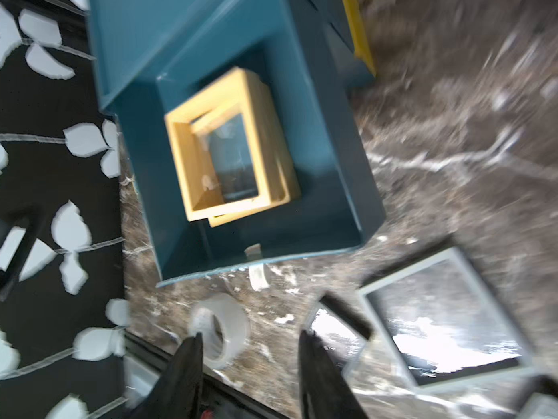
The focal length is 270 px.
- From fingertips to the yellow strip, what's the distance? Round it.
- 27 centimeters.
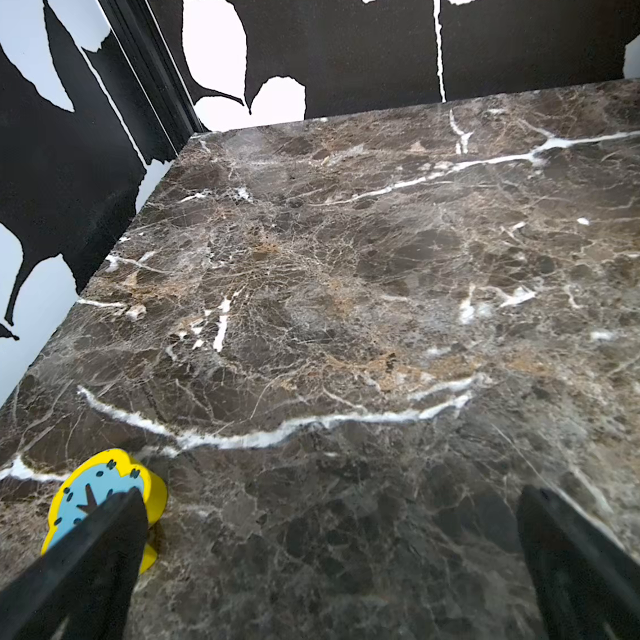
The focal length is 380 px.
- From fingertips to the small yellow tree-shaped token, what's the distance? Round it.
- 14 centimeters.
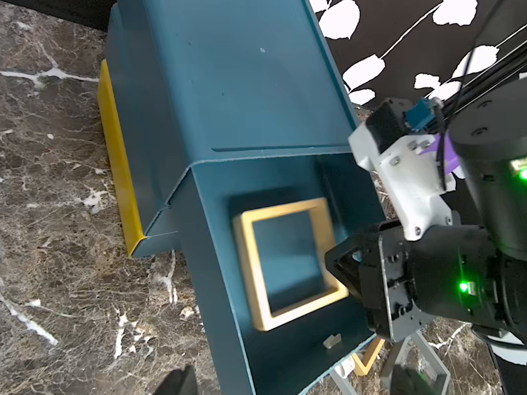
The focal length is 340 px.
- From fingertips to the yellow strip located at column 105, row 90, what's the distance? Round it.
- 39 centimeters.
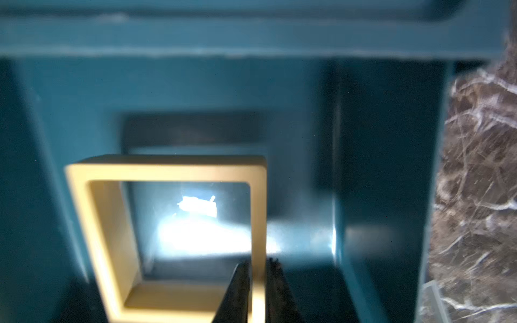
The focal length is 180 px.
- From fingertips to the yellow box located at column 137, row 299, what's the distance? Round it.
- 7 centimeters.
